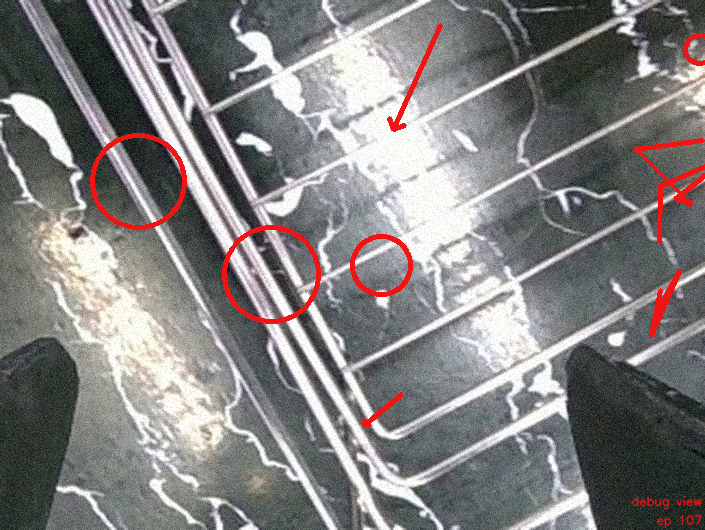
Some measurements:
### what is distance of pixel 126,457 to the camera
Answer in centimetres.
28.4

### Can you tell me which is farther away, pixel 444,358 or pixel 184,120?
pixel 444,358

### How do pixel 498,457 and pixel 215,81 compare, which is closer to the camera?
pixel 215,81

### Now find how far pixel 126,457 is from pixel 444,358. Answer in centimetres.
11.4

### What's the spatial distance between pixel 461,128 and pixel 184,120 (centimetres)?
9.0

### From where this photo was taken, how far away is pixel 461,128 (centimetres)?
27.8

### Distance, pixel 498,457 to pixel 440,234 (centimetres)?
8.9

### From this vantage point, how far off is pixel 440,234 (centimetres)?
28.6

